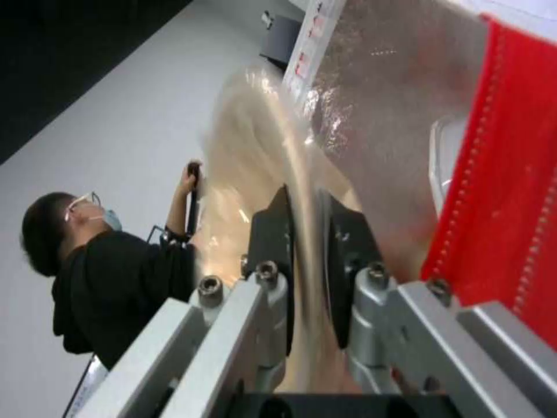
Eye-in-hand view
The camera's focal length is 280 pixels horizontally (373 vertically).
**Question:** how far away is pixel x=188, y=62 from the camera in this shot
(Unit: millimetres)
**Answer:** The camera is 3999 mm from pixel x=188, y=62.

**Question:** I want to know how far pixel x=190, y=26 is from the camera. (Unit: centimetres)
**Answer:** I'd say 434.4 cm.

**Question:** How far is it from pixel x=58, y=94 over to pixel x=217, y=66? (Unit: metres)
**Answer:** That's roughly 1.967 m.

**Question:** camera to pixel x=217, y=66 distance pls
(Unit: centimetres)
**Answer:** Maybe 413.4 cm.

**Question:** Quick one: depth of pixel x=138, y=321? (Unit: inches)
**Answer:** The camera is 27.4 in from pixel x=138, y=321.

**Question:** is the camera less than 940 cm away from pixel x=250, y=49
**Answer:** yep

